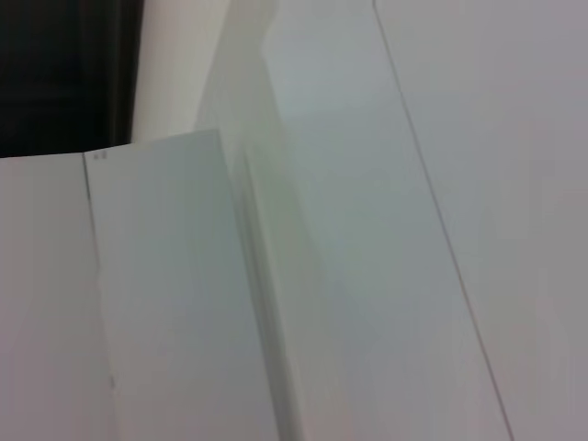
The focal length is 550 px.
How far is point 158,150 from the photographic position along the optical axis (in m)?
1.52

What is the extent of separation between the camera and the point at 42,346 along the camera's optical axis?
1348mm

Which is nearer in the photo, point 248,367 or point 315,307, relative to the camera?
point 315,307

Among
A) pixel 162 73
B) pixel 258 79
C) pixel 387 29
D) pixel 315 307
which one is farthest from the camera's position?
pixel 162 73

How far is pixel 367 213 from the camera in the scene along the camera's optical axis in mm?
808

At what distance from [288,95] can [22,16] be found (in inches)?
117.61

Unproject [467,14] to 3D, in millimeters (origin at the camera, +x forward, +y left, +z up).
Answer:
(585, -174, 217)

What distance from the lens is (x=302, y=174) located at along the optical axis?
1006 mm

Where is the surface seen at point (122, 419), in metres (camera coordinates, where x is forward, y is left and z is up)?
(1.312, 0.415, -0.461)

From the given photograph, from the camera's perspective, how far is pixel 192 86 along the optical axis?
76.60 inches

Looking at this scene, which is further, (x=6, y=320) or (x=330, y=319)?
(x=6, y=320)

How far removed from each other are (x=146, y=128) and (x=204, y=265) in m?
1.90

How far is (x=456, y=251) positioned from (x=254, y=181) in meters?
0.82

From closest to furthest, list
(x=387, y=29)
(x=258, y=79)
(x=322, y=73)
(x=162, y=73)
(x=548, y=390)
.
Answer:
1. (x=548, y=390)
2. (x=387, y=29)
3. (x=322, y=73)
4. (x=258, y=79)
5. (x=162, y=73)

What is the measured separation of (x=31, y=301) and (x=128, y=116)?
2.54 metres

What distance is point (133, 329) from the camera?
137.0 centimetres

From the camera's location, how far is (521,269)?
552 mm

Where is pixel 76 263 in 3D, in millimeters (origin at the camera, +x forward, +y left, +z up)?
(1419, 566, -104)

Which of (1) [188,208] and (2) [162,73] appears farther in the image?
(2) [162,73]

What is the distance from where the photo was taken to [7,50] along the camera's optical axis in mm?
3594

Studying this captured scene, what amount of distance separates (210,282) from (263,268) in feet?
0.46

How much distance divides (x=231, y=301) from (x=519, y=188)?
0.95 meters

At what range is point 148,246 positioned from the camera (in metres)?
1.44
